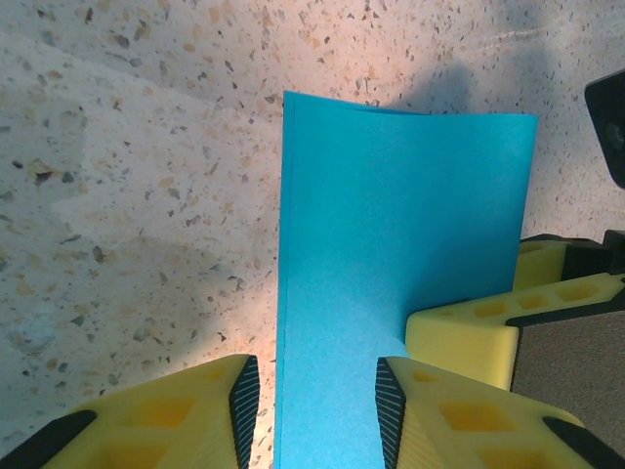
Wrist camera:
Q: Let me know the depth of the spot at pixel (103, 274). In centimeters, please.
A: 8.3 centimeters.
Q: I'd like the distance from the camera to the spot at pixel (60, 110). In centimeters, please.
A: 7.4 centimeters.
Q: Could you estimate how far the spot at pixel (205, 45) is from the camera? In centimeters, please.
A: 8.9 centimeters.
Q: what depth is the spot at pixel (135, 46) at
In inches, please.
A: 3.1 inches.
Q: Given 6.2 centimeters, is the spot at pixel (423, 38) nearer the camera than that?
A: No.
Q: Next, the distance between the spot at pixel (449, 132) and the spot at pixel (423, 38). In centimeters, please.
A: 4.1 centimeters.
